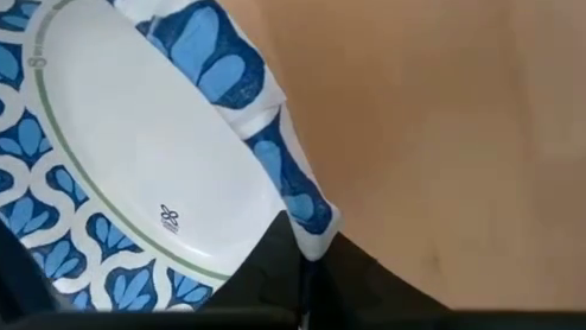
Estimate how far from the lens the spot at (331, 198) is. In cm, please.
about 20.3cm

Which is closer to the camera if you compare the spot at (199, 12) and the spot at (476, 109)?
the spot at (199, 12)

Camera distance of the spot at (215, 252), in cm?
about 15.4cm

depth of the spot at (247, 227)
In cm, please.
about 14.7cm

